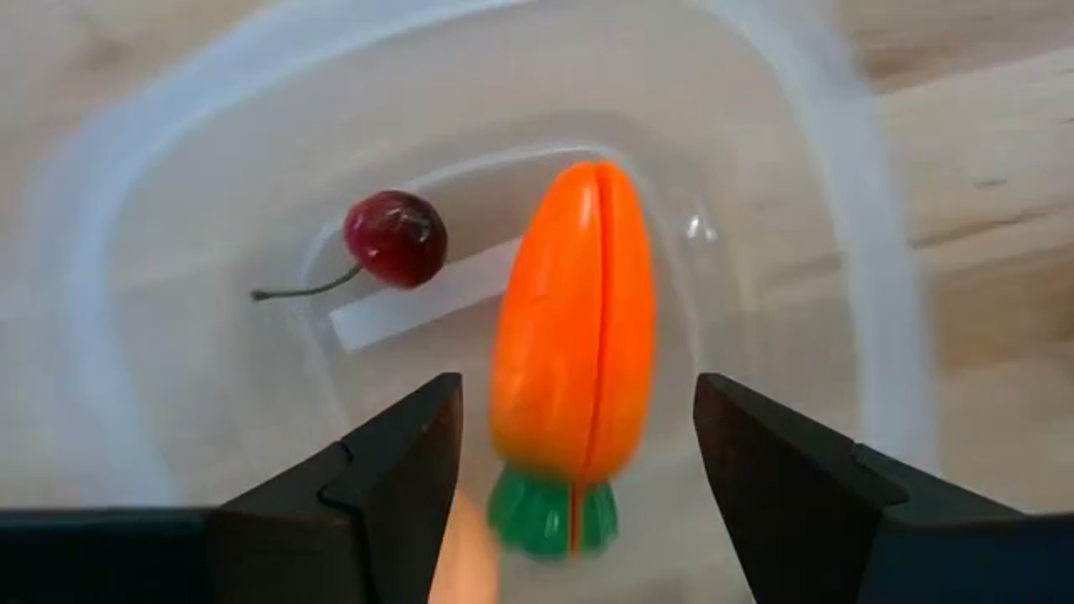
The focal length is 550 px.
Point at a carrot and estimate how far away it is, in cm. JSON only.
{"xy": [573, 343], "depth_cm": 10.6}
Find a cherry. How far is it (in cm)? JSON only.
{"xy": [398, 239], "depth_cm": 12.7}
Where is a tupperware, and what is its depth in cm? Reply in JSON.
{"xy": [151, 252], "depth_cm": 14.8}
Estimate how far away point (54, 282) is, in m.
0.148
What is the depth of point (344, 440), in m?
0.074
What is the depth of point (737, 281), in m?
0.161
